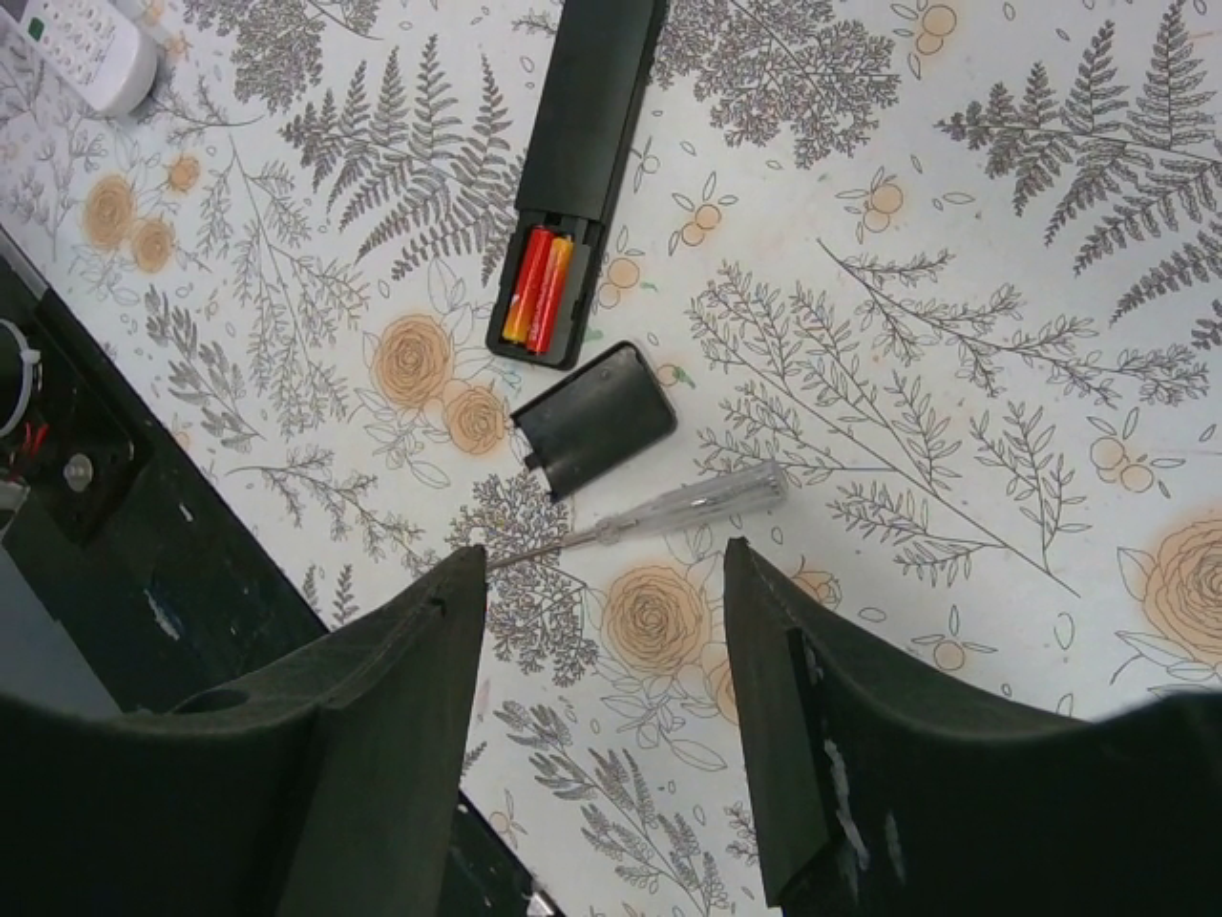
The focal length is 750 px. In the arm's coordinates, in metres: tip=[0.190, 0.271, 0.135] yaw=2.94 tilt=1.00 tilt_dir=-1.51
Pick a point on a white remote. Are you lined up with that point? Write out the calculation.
White remote: at (86, 39)
Spot straight below the gripper: (740, 548)
Offset right in the picture ≈ -0.316 m
Offset up in the picture ≈ 0.249 m
Picture right, in the arm's axes = (cos(yaw), sin(yaw)) = (cos(2.94), sin(2.94)) = (-0.980, 0.200)
Picture up, in the arm's axes = (-sin(yaw), cos(yaw)) = (-0.200, -0.980)
Move = offset right × picture right + offset up × picture up = -0.316 × (-0.980, 0.200) + 0.249 × (-0.200, -0.980) = (0.260, -0.307) m
Target = tip + move = (0.190, 0.271) + (0.260, -0.307) = (0.450, -0.036) m
Distance to move = √(0.260² + (-0.307)²) = 0.402 m
Lined up (within 0.02 m)? 0.402 ≥ 0.02, so no
